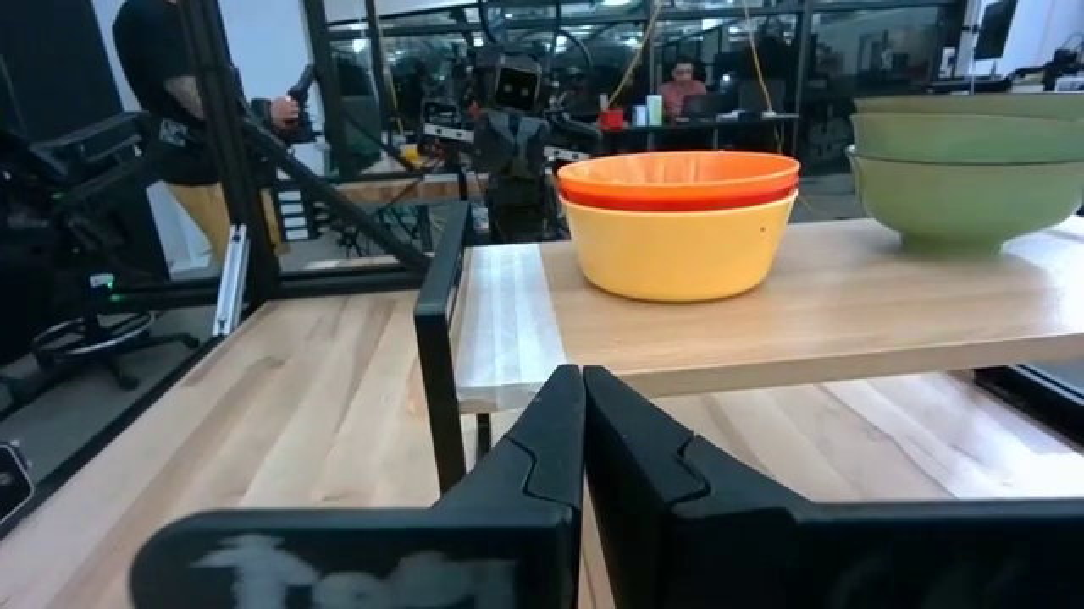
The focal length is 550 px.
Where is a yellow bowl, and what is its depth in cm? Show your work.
Position in the image: (668, 256)
Endpoints: (577, 252), (775, 247)
Size in the image = sqrt((775 - 577)^2 + (252 - 247)^2) = 198 px
Real size: about 9.5 cm
Distance from the camera = focal length * real size / size in the image = 550 * 9.5 / 198 = 26.4 cm
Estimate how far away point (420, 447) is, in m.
0.416
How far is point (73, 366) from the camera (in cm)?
264.9
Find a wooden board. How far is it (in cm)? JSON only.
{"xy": [859, 312], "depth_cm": 24.3}
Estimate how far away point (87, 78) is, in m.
2.463
